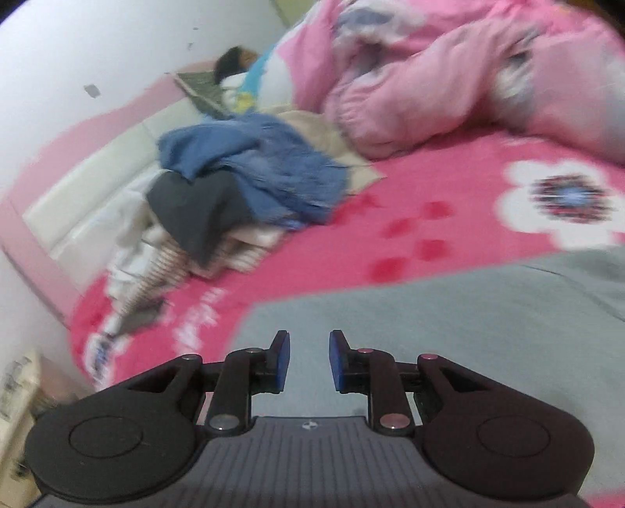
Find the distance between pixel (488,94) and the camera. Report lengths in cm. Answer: 42.3 cm
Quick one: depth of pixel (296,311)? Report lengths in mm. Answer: 326 mm
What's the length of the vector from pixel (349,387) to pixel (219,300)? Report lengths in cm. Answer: 39.3 cm
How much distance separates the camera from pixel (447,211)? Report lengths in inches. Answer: 15.5 in
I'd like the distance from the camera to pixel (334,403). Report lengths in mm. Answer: 234 mm
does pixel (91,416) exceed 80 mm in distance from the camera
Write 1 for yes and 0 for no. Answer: 0
